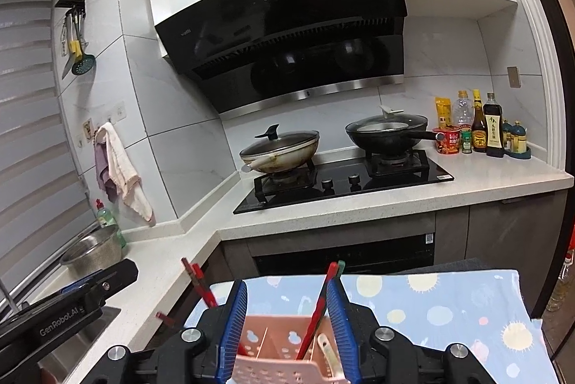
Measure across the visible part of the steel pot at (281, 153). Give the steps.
Real span ≈ 27.9 cm
Edge pixels: (245, 148), (317, 148)
Apparent span = 317 - 245 = 72 px
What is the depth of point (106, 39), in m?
0.558
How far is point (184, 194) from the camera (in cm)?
89.1
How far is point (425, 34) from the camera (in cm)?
83.8
